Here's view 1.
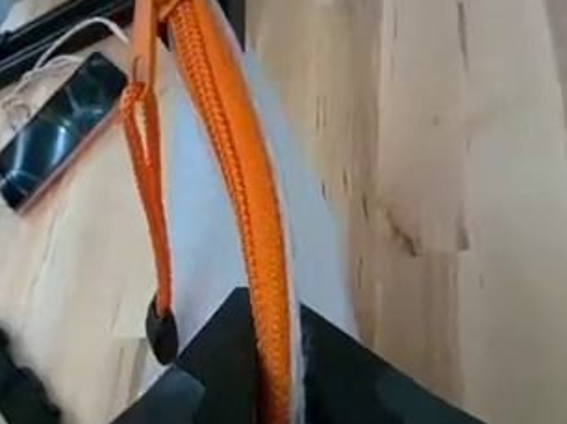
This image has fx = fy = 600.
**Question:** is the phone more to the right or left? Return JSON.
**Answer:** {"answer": "left"}

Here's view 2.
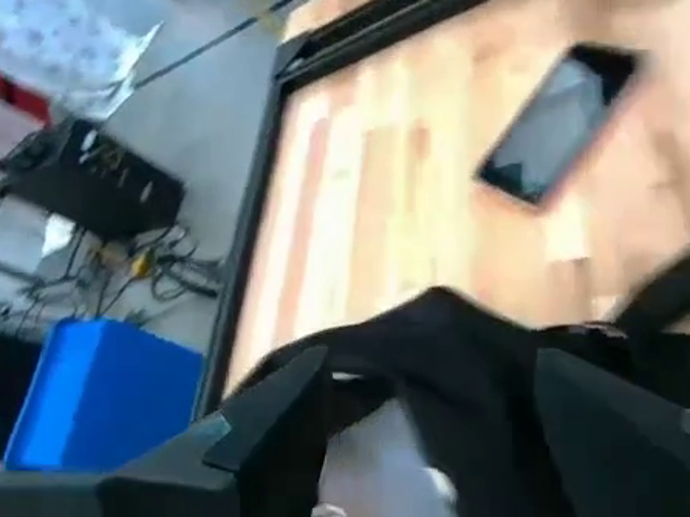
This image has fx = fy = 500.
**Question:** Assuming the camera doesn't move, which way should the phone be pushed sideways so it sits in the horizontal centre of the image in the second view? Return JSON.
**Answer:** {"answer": "left"}

